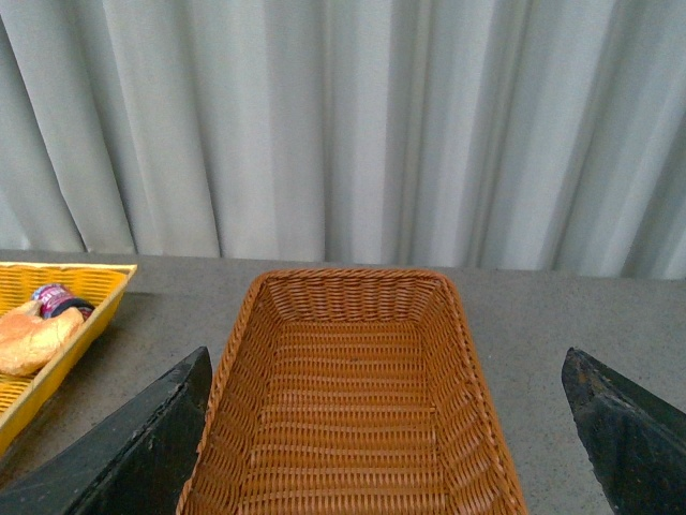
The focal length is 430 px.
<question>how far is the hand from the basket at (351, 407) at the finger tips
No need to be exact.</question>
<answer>13 inches</answer>
